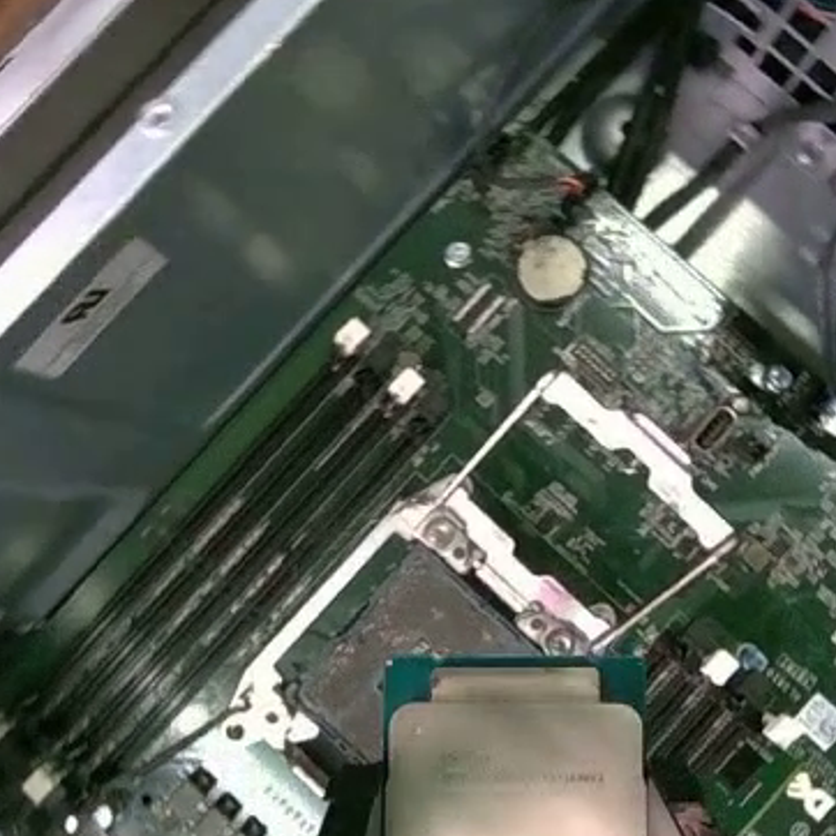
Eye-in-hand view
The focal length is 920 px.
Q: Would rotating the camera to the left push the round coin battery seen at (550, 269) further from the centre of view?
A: Yes
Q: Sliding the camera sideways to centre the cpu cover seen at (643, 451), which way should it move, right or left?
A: Right
